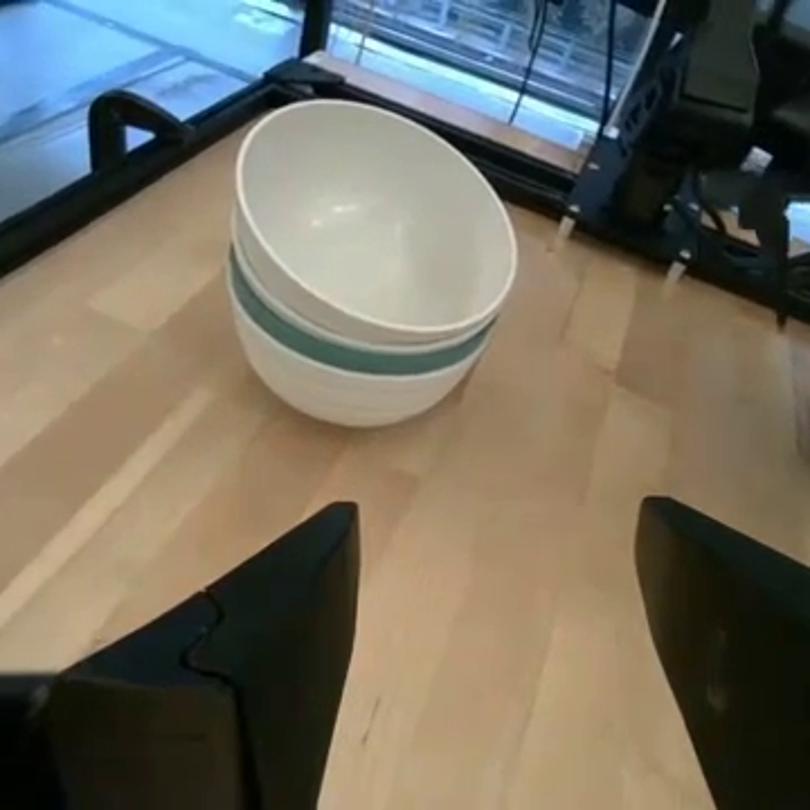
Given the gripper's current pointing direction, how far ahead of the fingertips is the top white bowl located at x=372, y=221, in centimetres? 33.9
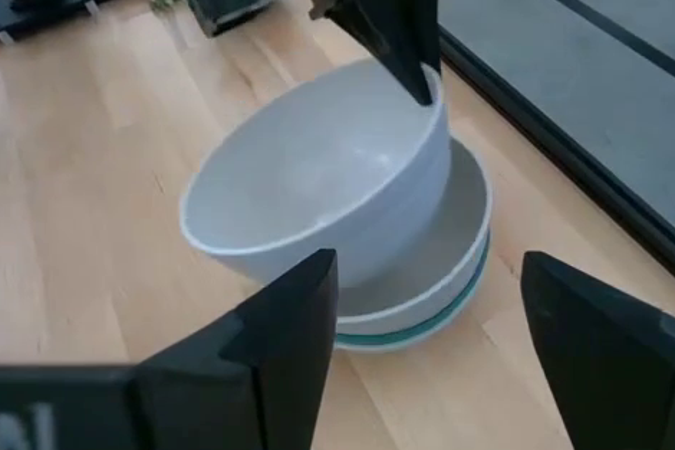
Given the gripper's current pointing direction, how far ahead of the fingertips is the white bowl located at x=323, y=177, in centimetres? 20.4
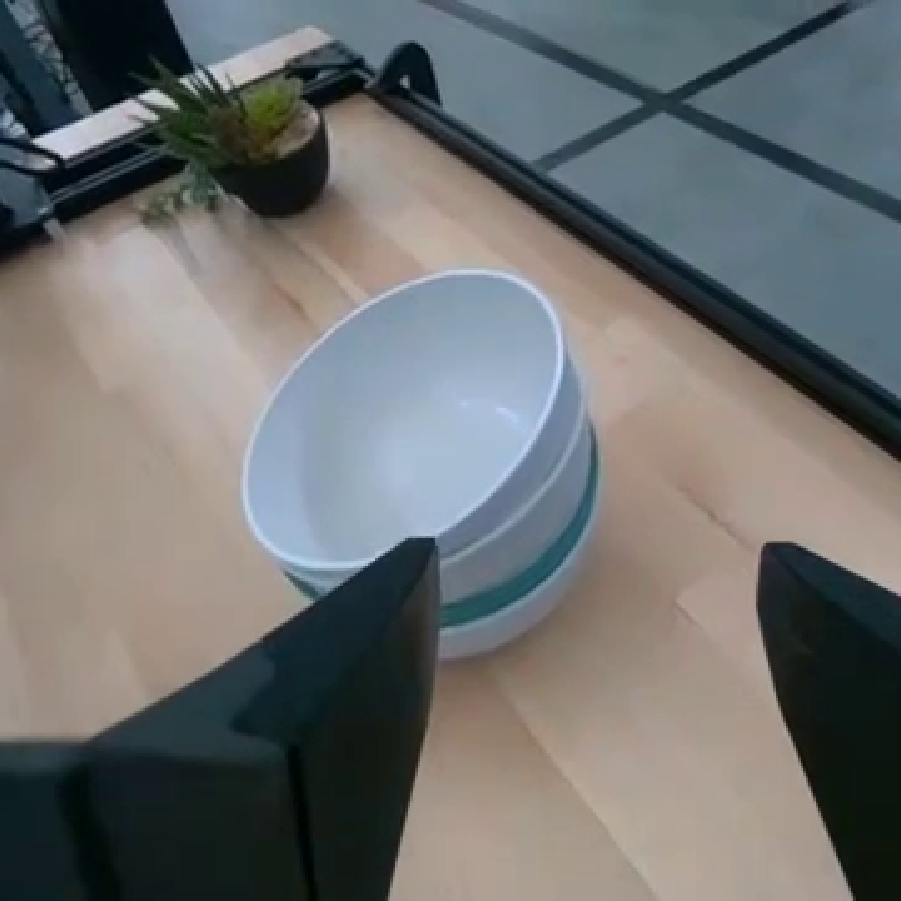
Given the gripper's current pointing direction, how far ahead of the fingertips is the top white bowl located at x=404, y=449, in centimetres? 26.8
